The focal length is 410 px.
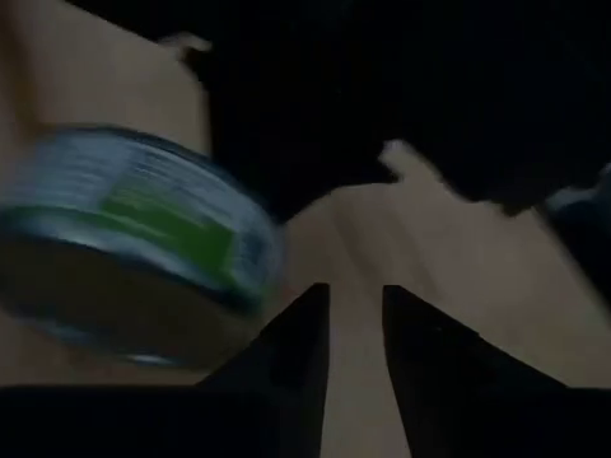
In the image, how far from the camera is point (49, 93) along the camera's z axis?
0.656 feet

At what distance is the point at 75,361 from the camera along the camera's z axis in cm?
14.6

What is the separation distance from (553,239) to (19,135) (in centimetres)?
35.5

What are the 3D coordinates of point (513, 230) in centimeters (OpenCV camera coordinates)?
(15.7, 0.2, 30.3)

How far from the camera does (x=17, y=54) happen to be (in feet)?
0.671

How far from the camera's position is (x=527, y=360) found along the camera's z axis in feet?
0.781

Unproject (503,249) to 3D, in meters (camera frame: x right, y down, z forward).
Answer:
(0.140, 0.015, 0.285)

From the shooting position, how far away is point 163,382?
154mm

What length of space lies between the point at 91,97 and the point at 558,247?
337mm

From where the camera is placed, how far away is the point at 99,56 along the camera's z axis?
22.5cm

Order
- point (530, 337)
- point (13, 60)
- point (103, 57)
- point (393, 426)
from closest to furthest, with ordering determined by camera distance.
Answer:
point (393, 426) → point (13, 60) → point (103, 57) → point (530, 337)

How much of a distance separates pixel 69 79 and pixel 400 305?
20.4cm

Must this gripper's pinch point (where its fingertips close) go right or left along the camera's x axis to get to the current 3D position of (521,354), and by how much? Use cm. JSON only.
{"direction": "right", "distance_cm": 11.4}

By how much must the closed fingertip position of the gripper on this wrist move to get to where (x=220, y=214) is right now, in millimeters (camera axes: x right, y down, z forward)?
(-35, -24, -8)

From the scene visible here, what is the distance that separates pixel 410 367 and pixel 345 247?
145 mm

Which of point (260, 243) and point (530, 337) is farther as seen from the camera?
point (530, 337)

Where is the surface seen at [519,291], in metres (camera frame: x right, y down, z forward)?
(0.144, 0.042, 0.268)

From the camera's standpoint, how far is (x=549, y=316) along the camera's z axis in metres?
0.268

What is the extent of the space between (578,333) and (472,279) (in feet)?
0.303

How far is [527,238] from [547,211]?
5.6 cm

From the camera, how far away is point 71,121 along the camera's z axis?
0.647 ft

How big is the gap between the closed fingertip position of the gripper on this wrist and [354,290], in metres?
0.105

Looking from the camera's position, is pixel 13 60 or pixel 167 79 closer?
pixel 13 60

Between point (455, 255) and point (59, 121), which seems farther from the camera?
point (455, 255)

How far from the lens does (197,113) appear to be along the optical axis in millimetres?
233

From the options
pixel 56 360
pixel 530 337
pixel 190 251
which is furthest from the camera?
pixel 530 337

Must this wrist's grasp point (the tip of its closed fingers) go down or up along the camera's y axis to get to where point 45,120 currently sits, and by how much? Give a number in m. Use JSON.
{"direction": "up", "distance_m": 0.070}
